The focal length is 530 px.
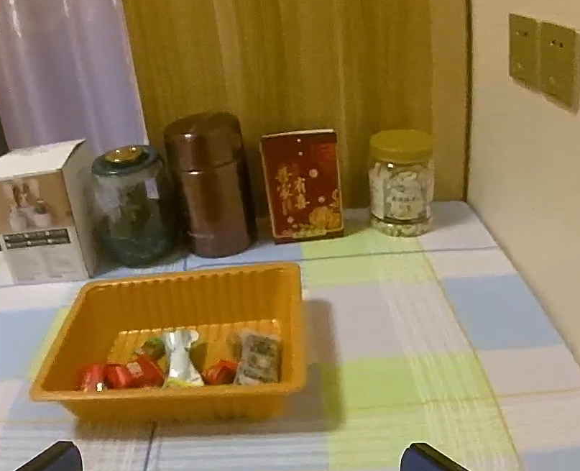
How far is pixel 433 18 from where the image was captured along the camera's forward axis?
74.7 cm

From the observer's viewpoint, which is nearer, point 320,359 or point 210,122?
point 320,359

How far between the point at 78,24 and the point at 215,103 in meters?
0.984

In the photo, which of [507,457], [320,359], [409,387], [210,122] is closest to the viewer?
[507,457]

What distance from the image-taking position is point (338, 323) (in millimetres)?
629

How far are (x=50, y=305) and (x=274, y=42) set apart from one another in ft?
1.638

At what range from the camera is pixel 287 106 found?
802 mm

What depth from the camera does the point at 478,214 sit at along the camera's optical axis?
85.0 cm

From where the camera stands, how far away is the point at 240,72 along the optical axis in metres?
0.773

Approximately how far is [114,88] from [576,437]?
1541mm

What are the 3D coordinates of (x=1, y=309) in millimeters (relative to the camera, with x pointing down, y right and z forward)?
(99, -430, 713)

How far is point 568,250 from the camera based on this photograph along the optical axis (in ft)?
1.838

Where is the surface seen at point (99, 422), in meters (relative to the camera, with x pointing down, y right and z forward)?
(0.192, -0.198, 0.509)

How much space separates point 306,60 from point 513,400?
54.2 centimetres

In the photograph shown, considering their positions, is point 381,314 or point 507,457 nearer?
point 507,457

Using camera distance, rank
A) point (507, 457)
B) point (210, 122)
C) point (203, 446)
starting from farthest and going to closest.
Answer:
point (210, 122), point (203, 446), point (507, 457)

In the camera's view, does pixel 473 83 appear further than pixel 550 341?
Yes

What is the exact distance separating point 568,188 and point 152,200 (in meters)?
0.549

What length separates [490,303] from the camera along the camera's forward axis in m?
0.640

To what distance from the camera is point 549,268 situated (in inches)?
24.09

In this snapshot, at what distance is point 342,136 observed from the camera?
83.0 centimetres

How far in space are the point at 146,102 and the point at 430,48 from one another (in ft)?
1.428

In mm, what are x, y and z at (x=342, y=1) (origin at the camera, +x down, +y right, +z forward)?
(-344, 80, 730)
